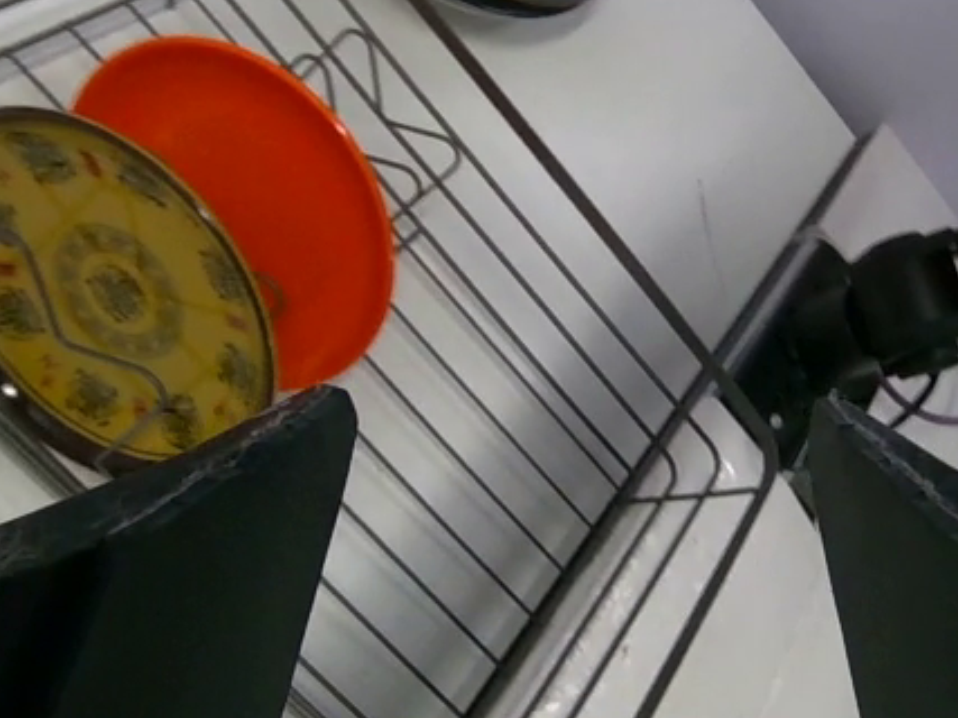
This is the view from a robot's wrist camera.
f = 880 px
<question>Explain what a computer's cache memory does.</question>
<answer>It keeps frequently used data close at hand so the processor can reach it quickly.</answer>
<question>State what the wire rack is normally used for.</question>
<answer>Holding and drying dishes</answer>
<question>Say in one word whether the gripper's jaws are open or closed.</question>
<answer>Open</answer>
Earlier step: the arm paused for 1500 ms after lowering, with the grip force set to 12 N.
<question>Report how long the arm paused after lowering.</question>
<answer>The arm paused for 1500 ms.</answer>
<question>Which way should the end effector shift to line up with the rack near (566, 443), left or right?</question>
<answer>left</answer>
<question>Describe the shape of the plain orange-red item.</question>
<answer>It is round and flat, like a disc.</answer>
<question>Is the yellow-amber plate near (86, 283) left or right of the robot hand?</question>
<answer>left</answer>
